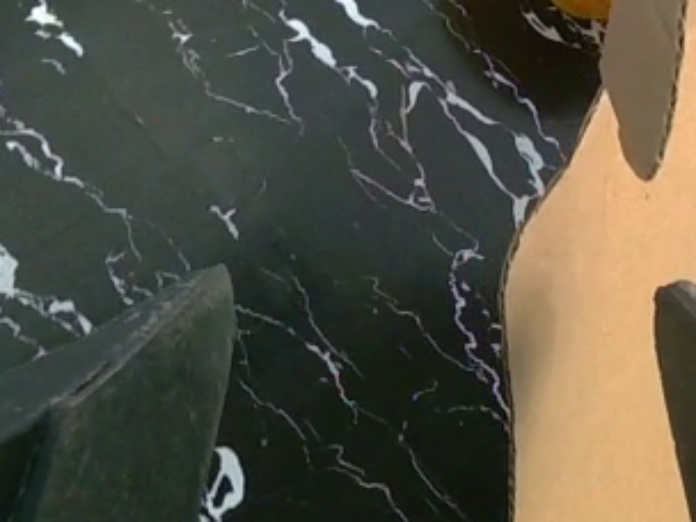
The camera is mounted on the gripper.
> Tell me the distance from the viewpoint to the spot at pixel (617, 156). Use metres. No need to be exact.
0.17 metres.
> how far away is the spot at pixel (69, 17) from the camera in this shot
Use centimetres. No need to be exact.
Around 36 centimetres.
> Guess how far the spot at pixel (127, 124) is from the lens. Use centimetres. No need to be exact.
I'd say 35 centimetres.
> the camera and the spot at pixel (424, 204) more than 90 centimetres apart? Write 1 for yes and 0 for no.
0
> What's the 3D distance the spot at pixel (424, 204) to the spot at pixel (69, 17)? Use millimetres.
~164 millimetres
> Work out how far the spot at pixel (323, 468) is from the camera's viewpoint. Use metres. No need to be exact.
About 0.33 metres from the camera.
